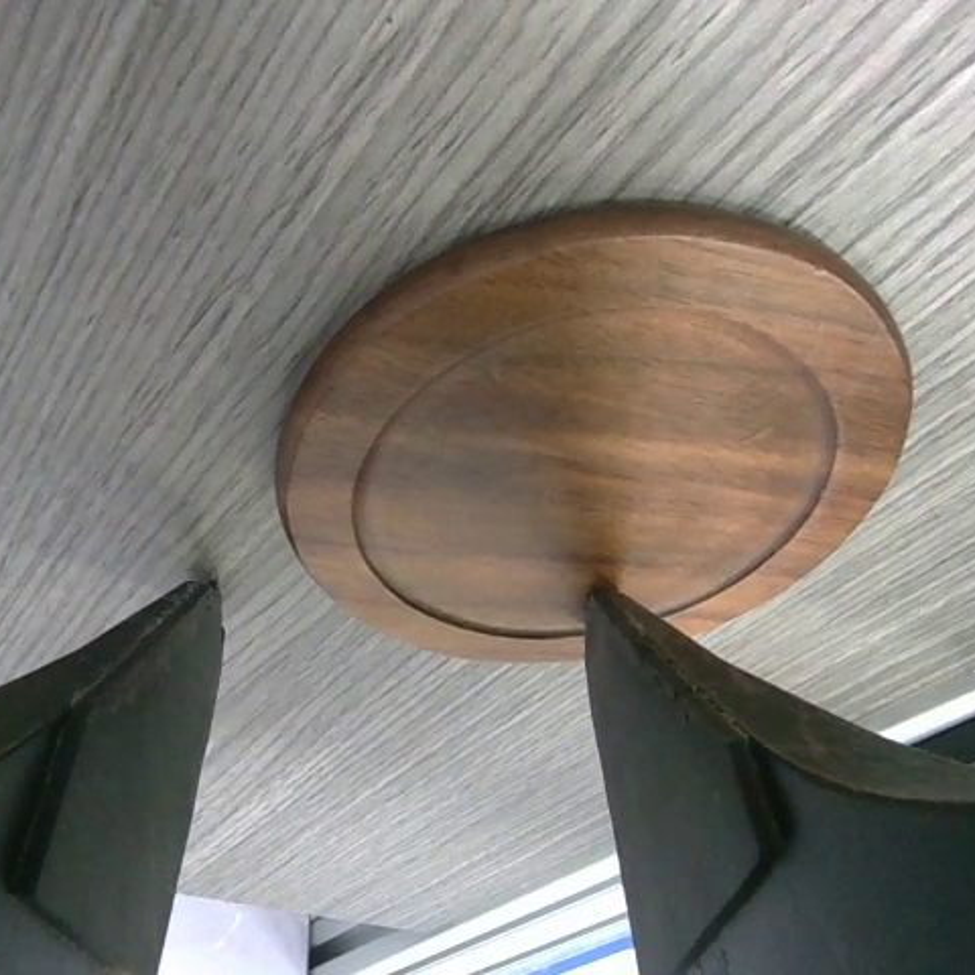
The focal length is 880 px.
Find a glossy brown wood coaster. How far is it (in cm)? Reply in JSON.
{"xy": [602, 407], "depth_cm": 11.7}
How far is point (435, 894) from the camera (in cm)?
27.6
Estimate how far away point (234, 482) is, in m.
0.131
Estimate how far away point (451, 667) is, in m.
0.174
